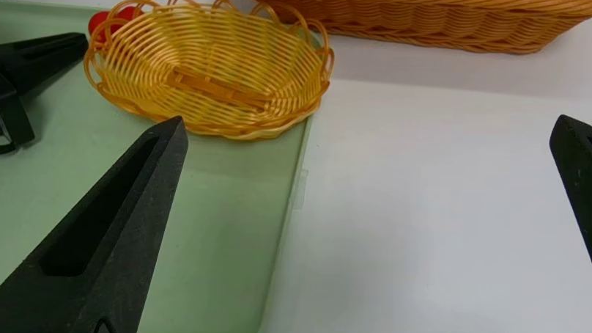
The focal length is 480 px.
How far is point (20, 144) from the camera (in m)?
0.349
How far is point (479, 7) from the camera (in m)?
0.312
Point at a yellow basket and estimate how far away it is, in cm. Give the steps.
Position in the image: (206, 61)
Endpoints: (100, 25), (322, 94)
Size in the image = sqrt((322 - 100)**2 + (94 - 25)**2) = 232 px
Physical size ~ 17.7 cm
Distance from the camera = focal length * physical size / size in the image = 480 * 17.7 / 232 = 36.6 cm
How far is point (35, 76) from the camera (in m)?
0.372
